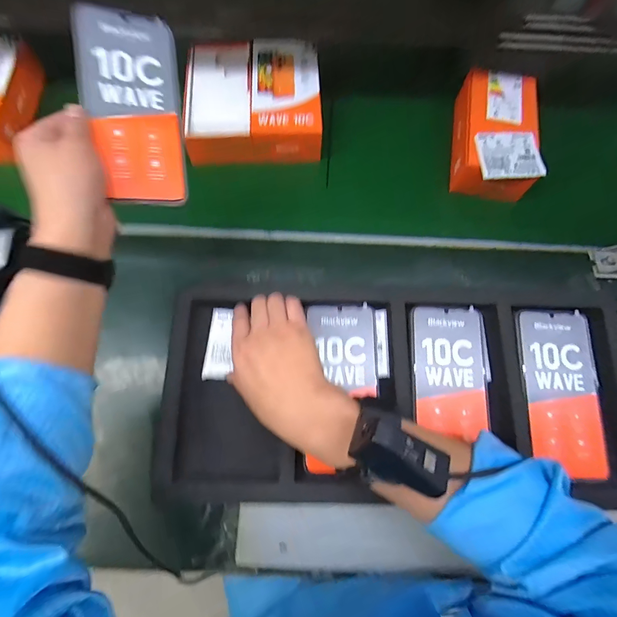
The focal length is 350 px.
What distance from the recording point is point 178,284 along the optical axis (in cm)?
44.6

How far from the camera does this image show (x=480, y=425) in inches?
14.08

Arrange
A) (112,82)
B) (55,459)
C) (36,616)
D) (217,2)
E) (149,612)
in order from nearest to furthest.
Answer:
(36,616) → (55,459) → (112,82) → (149,612) → (217,2)

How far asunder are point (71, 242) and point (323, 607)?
14.63 inches

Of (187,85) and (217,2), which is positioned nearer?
(187,85)

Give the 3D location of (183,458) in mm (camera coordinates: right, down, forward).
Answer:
(-122, 145, 336)

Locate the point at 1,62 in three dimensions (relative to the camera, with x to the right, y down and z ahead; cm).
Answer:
(-44.8, -36.0, 50.5)

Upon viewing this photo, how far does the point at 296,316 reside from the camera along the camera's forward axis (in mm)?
321

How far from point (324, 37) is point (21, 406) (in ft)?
2.386

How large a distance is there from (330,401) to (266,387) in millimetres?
54

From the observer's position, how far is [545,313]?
0.389 meters

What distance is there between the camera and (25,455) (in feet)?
0.724

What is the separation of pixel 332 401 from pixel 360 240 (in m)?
0.267

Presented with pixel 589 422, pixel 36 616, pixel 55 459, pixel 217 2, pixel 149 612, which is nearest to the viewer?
pixel 36 616

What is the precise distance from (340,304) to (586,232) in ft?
2.708

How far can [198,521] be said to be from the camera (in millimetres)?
374

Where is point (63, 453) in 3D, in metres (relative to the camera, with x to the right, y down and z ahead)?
(-0.172, 0.102, 0.243)

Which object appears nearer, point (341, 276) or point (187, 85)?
point (341, 276)

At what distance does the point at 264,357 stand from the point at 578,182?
97.3 cm

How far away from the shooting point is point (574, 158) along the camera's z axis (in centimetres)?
86.1

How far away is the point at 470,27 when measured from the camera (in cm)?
112.5

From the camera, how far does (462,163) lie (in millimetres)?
487
